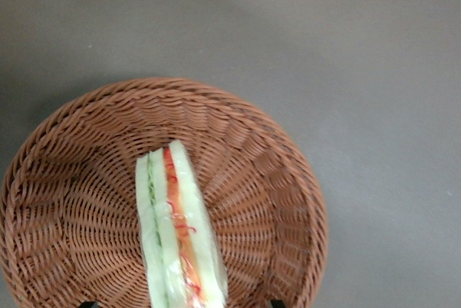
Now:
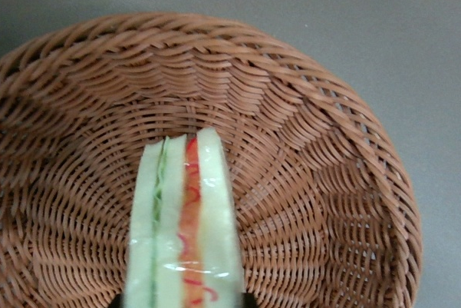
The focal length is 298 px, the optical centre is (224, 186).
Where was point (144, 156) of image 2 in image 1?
[137, 164]
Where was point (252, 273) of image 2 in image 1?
[222, 238]
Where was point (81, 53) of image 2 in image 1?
[93, 108]
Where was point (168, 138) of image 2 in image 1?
[151, 152]
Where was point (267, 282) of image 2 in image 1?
[234, 243]
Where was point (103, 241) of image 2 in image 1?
[117, 229]
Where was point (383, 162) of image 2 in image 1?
[284, 147]
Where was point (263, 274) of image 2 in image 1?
[230, 237]
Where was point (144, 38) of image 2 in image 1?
[128, 95]
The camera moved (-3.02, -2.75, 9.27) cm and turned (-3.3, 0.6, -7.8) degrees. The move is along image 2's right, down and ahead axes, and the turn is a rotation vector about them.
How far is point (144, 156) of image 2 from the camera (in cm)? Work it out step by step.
In image 1: (137, 164)
Lens distortion: small
Corrected for the turn = (137, 164) rotated by (3.3, -0.6, 7.8) degrees = (138, 135)
Parallax in y = 135 - 156 = -21 px
Pixels from centre = 135 - 186 = -51 px
Depth = (focal length * move down - pixels from centre * move ahead) / parallax = (298 * (-2.75) - (-51) * 9.27) / (-21) = (-819.5 - (-472.77)) / (-21) = -346.73 / (-21) = 16.5 cm
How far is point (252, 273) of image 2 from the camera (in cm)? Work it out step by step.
In image 1: (222, 238)
Lens distortion: small
Corrected for the turn = (222, 238) rotated by (3.3, -0.6, 7.8) degrees = (213, 220)
Parallax in y = 220 - 273 = -53 px
Pixels from centre = 220 - 186 = 34 px
Depth = (focal length * move down - pixels from centre * move ahead) / parallax = (298 * (-2.75) - 34 * 9.27) / (-53) = (-819.5 - 315.18) / (-53) = -1134.68 / (-53) = 21.4 cm
